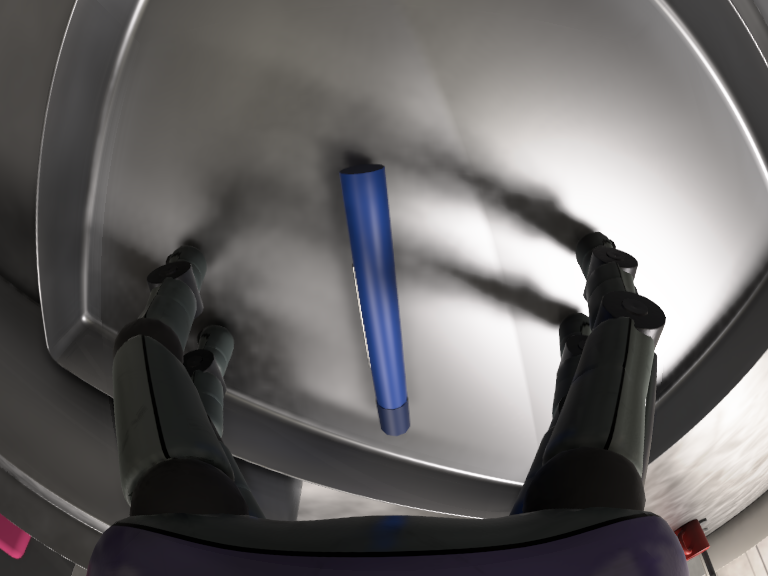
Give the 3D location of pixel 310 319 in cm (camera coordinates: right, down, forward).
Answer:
(-3.0, 1.3, 14.5)

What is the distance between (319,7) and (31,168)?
0.152 meters

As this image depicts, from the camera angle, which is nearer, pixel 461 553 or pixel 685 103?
pixel 461 553

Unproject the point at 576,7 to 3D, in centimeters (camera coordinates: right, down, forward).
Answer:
(6.3, -9.2, 8.1)

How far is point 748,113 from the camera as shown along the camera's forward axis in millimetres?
85

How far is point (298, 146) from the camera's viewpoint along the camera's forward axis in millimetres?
109

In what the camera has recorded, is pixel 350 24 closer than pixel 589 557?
No

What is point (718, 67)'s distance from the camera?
0.080 m

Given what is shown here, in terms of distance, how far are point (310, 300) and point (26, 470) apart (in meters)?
0.154

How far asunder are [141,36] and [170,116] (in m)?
0.034

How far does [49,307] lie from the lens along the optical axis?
0.110 m

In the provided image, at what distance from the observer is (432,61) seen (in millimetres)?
95

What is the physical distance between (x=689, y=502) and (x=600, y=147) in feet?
1.946

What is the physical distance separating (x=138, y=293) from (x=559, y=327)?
18.8 cm

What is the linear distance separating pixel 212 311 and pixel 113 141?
3.27 inches

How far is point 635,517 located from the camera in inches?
1.14

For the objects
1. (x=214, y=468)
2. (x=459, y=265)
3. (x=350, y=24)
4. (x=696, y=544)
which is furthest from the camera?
(x=696, y=544)

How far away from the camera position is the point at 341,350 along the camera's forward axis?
0.503ft

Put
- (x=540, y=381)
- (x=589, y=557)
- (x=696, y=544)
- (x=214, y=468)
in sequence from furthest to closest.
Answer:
(x=696, y=544), (x=540, y=381), (x=214, y=468), (x=589, y=557)

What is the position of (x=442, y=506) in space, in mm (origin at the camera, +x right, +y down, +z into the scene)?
(34, 127, 182)

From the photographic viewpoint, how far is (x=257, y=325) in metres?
0.147

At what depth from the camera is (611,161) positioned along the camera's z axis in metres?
0.109

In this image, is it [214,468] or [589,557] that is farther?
[214,468]
